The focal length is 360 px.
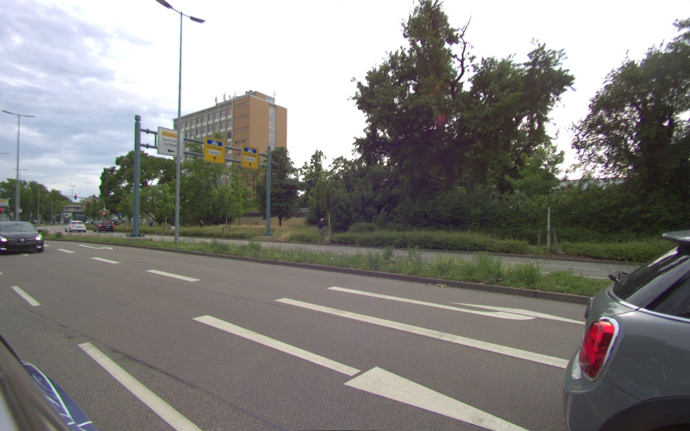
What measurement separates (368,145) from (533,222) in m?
13.8

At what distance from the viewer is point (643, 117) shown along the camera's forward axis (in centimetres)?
1966

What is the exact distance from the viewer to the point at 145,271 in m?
10.6

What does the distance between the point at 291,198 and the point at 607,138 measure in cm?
3569

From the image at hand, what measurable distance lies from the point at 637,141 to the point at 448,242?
44.7ft

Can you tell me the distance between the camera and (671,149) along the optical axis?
1878 cm

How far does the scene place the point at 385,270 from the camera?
9042 millimetres

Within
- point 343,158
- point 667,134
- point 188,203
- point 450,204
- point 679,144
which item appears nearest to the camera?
point 679,144

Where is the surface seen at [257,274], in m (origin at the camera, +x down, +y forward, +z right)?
(1.58, 9.62, -2.19)

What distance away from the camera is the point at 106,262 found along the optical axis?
13374 mm

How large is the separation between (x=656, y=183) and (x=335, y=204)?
19.3 m

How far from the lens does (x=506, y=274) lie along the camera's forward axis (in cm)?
748

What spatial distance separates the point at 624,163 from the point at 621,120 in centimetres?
357

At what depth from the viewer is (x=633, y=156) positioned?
21.1m

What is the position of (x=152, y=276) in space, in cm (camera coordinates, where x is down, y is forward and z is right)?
(164, 967, -506)

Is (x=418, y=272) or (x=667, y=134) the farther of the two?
(x=667, y=134)

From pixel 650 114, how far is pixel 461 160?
13.0 meters

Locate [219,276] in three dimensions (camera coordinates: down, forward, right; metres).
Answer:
(1.58, 9.43, -3.16)

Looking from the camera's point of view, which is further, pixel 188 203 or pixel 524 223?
pixel 188 203

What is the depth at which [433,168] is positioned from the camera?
3558cm

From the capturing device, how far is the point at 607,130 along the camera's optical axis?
69.2 feet

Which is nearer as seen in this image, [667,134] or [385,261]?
[385,261]

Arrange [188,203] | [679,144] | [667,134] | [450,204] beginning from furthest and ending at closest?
1. [188,203]
2. [450,204]
3. [667,134]
4. [679,144]
